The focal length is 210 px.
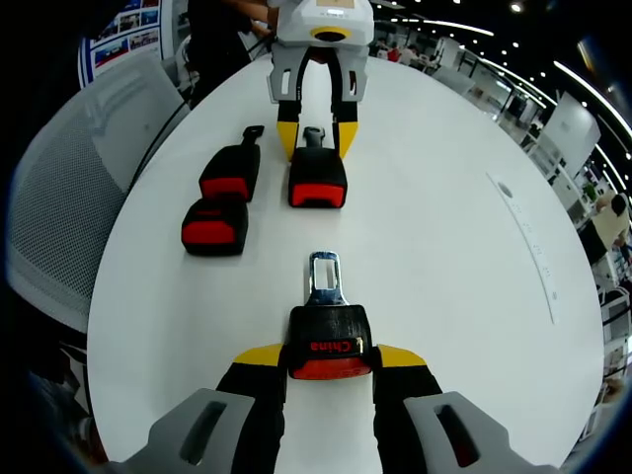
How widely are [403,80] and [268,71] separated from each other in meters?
0.54

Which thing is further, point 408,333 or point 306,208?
point 306,208

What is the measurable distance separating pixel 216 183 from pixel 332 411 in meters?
0.20

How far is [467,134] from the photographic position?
1.266ft

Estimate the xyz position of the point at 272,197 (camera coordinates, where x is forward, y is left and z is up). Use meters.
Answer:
(0.195, 0.049, 0.046)

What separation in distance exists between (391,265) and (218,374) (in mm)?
161

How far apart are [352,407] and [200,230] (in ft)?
0.55

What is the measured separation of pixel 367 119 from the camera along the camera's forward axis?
1.034 feet

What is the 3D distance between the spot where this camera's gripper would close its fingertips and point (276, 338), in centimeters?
3.6

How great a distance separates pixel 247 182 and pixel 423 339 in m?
0.20

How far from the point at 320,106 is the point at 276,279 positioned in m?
0.34

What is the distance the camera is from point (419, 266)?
6.86 inches

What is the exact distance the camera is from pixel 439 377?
124 mm

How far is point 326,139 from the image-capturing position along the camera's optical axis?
260 millimetres

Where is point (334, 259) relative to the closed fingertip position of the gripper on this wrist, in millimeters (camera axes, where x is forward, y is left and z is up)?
(32, -4, 52)

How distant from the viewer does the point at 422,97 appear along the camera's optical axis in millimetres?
495

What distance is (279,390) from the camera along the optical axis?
6.7cm

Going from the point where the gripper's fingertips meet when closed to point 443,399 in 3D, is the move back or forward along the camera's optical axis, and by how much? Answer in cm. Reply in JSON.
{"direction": "back", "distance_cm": 7.6}

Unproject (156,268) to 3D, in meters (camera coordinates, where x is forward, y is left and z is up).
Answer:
(0.144, 0.149, -0.020)

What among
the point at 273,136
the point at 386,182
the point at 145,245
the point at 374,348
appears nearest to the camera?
the point at 374,348

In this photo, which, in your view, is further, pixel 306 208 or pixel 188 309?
pixel 306 208

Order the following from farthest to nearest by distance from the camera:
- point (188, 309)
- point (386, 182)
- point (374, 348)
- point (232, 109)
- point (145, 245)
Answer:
point (232, 109) → point (386, 182) → point (145, 245) → point (188, 309) → point (374, 348)

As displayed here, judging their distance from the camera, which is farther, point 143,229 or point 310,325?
point 143,229

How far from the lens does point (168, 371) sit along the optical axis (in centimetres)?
10.3

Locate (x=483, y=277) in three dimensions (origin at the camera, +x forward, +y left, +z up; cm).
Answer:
(17.5, -17.2, -3.5)

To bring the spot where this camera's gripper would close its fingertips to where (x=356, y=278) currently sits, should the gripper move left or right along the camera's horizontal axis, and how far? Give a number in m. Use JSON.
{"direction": "right", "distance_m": 0.023}

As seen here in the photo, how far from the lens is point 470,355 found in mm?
133
